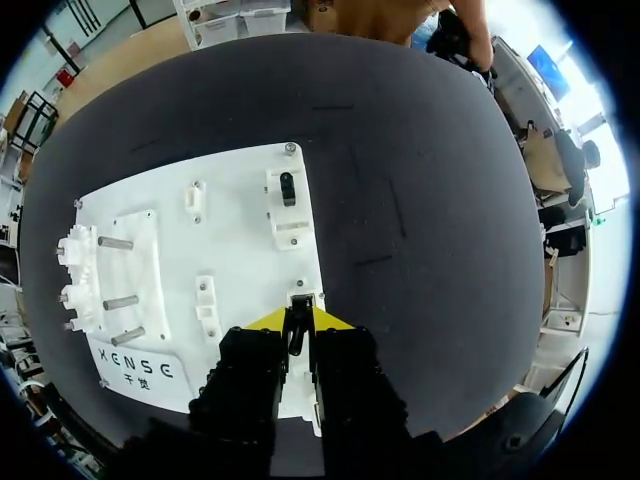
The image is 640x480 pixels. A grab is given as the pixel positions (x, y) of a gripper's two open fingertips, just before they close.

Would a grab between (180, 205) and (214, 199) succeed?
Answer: Yes

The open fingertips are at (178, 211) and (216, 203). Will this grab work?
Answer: Yes

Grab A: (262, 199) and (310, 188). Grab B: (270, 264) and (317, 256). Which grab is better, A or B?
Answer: A

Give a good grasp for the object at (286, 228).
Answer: [[262, 199], [313, 194]]

